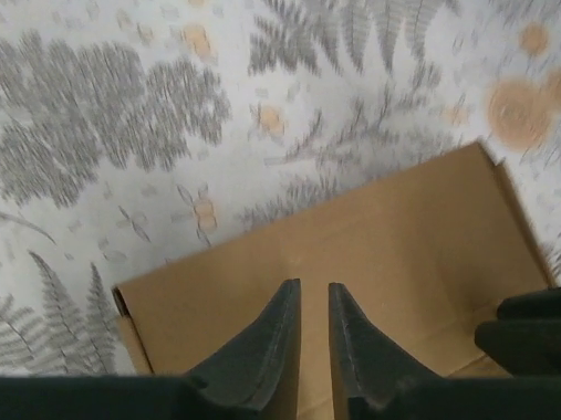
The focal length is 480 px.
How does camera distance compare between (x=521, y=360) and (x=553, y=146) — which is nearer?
(x=521, y=360)

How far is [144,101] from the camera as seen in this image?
0.255 meters

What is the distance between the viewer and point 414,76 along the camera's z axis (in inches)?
10.98

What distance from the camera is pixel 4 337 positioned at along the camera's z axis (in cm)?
22.2

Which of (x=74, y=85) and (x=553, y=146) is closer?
(x=74, y=85)

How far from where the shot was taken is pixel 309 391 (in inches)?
7.20

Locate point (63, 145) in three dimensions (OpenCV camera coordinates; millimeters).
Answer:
(-106, -31, 245)

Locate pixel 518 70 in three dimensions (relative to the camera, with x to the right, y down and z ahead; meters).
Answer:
(0.150, -0.088, 0.290)

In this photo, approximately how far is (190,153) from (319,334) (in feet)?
0.388

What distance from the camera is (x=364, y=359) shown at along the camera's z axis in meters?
0.084

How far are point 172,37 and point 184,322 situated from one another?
159 mm

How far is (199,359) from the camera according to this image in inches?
7.18

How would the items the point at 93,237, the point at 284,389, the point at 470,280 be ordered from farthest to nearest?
1. the point at 93,237
2. the point at 470,280
3. the point at 284,389

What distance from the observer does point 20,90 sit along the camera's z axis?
0.815 feet

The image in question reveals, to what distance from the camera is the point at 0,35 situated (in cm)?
25.3

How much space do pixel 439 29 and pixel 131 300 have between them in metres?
0.236

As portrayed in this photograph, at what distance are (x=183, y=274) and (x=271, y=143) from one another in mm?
98

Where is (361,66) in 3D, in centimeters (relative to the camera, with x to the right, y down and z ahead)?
(4.7, -8.3, 27.6)

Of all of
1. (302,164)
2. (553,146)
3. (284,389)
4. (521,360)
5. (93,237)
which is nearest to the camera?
(284,389)

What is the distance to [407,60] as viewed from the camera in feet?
0.922

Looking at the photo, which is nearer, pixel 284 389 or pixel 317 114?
pixel 284 389

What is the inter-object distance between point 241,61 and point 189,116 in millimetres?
43

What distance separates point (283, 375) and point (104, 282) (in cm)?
16.9
